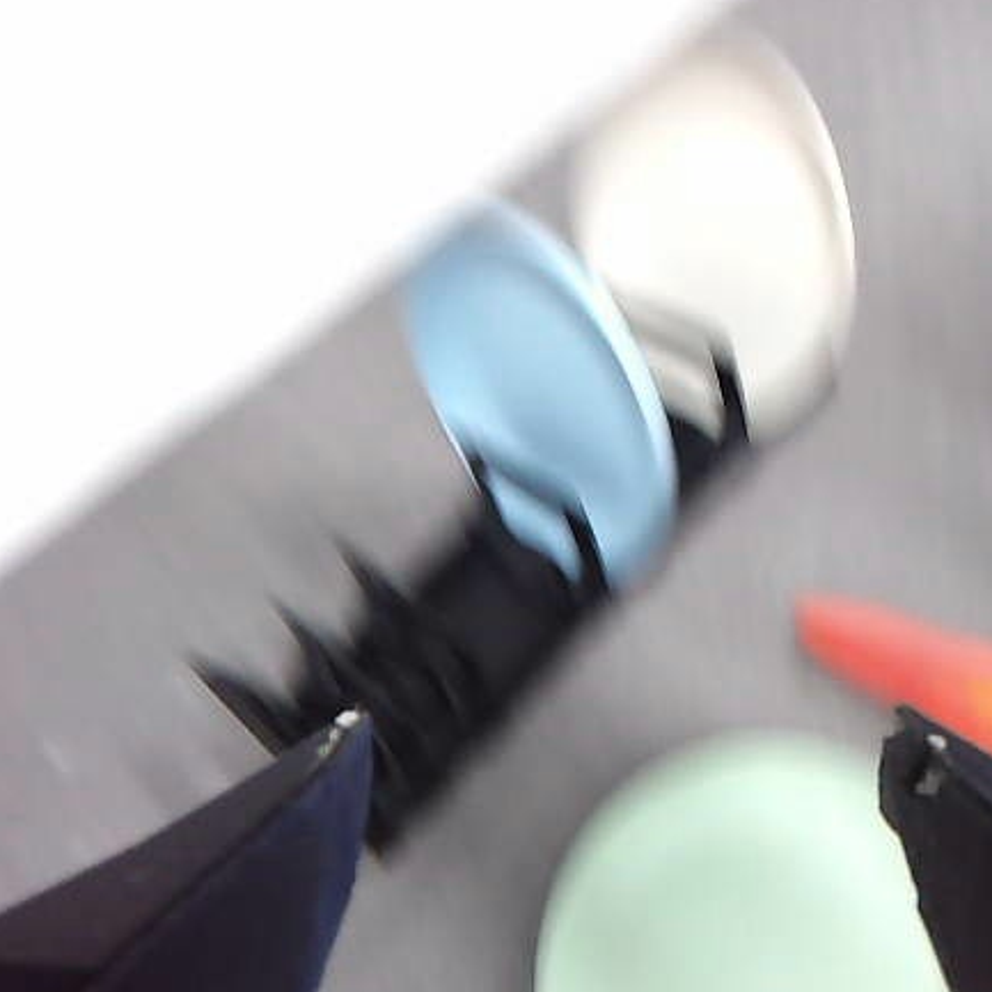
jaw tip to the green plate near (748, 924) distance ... 379 mm.
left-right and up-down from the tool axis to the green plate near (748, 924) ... 54 mm to the right and 262 mm down.
